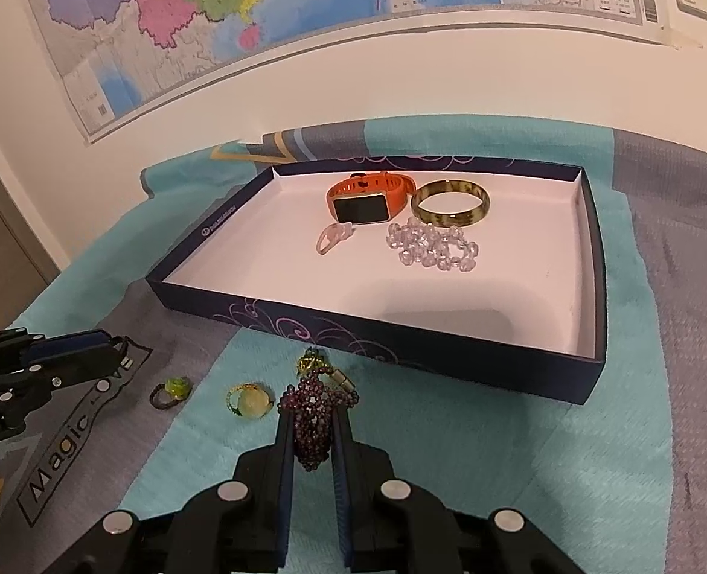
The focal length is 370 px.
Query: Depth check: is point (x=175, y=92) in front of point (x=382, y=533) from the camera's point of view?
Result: nope
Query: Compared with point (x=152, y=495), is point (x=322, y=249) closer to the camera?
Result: nope
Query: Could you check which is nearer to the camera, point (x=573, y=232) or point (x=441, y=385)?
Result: point (x=441, y=385)
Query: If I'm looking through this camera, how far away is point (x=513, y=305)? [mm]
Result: 193 mm
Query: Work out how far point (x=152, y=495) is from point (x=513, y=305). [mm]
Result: 220 mm
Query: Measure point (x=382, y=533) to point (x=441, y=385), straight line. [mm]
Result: 111 mm
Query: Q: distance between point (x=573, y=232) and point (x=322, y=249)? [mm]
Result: 185 mm
